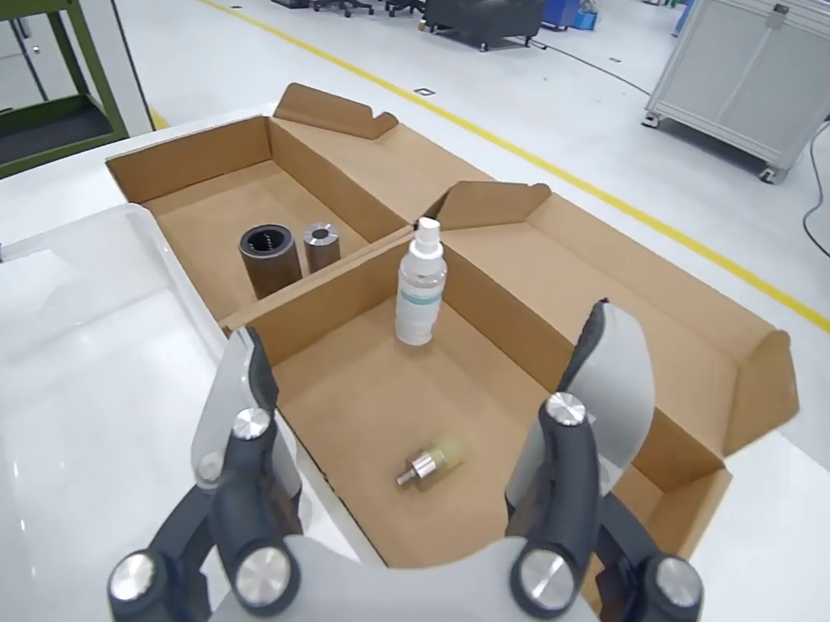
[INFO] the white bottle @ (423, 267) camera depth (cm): 30
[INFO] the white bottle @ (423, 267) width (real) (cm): 4
